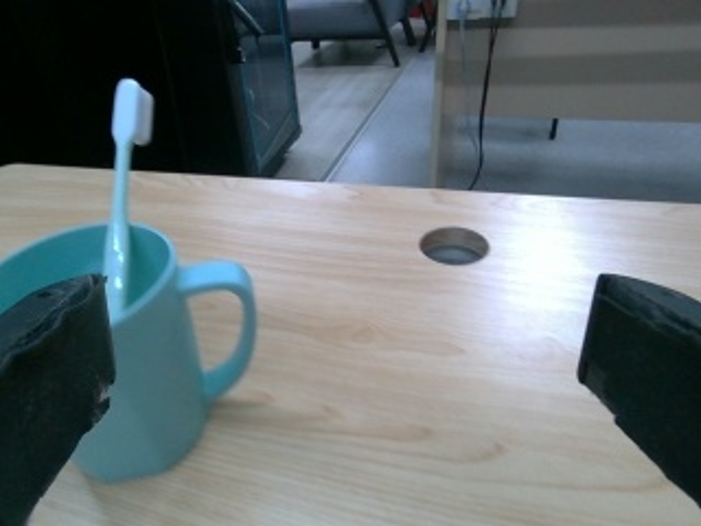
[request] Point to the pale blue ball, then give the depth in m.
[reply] I don't see a pale blue ball.
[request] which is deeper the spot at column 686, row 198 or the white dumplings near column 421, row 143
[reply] I don't see any white dumplings in this image.
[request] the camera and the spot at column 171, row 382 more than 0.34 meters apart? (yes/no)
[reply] No
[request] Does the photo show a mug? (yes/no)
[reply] Yes
